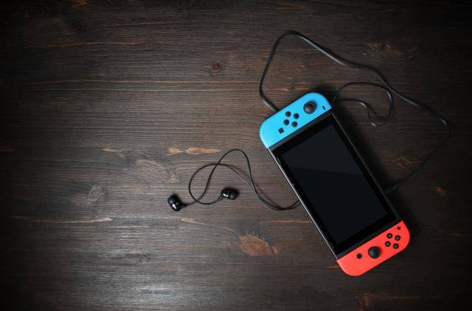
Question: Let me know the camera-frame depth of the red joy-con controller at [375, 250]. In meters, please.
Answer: Around 0.54 meters.

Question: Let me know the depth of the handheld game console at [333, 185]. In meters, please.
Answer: Around 0.54 meters.

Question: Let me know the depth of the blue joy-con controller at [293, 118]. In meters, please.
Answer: Around 0.55 meters.

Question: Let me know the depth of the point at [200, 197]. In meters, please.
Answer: Around 0.57 meters.

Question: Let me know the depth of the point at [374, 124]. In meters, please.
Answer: Around 0.57 meters.

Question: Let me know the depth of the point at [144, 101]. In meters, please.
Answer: Around 0.57 meters.

